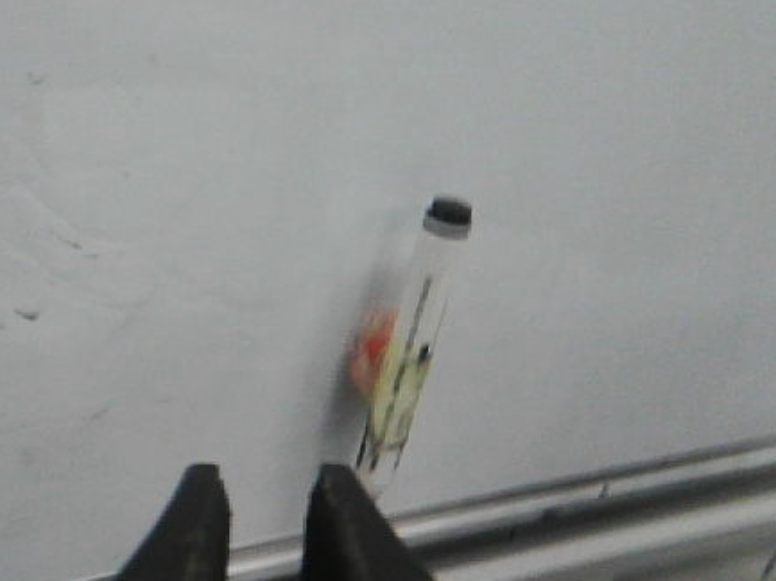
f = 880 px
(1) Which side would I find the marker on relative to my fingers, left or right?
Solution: right
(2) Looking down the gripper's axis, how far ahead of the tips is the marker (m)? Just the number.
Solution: 0.163
